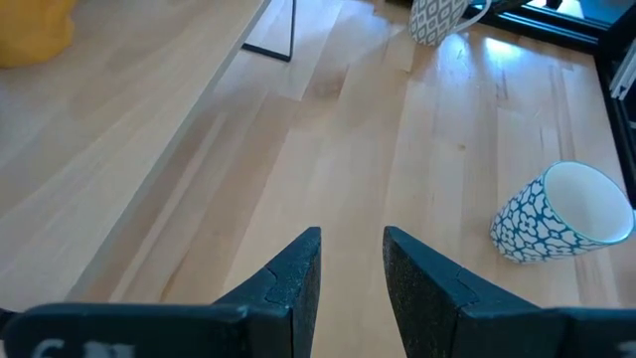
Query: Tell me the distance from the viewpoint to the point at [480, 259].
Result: 369 mm.
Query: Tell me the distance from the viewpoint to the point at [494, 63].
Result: 549 mm.
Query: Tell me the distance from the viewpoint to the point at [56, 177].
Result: 196 mm.
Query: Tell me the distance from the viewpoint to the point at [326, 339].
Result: 307 mm.
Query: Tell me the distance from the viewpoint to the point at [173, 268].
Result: 321 mm.
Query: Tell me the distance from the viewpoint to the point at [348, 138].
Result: 427 mm.
